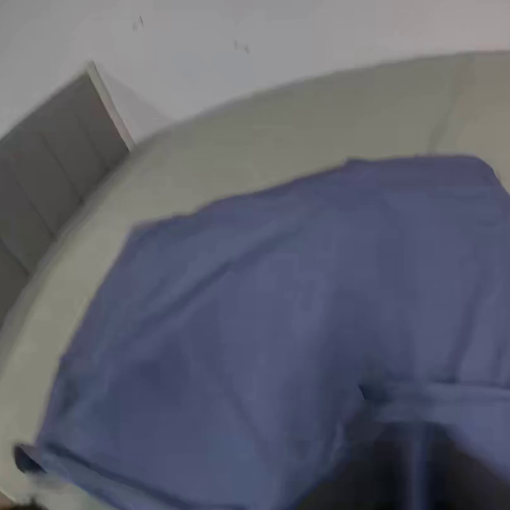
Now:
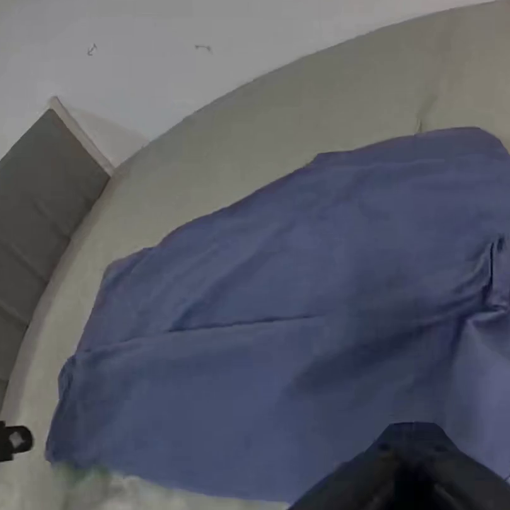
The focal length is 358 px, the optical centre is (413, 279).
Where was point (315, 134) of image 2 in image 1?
[341, 143]
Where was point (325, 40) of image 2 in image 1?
[352, 61]
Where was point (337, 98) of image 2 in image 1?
[361, 115]
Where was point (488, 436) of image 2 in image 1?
[461, 363]
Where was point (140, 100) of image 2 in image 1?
[172, 83]
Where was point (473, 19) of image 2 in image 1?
[484, 64]
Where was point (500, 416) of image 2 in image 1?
[471, 350]
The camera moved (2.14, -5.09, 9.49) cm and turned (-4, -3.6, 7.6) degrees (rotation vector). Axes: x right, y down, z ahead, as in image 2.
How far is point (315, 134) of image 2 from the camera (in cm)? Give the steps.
Same point in image 1: (341, 143)
Lens distortion: too large to triangulate
Depth by eye ≈ 48.3 cm
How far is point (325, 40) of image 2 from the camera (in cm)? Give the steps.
Same point in image 1: (352, 61)
Lens distortion: too large to triangulate
Depth by eye ≈ 79.3 cm
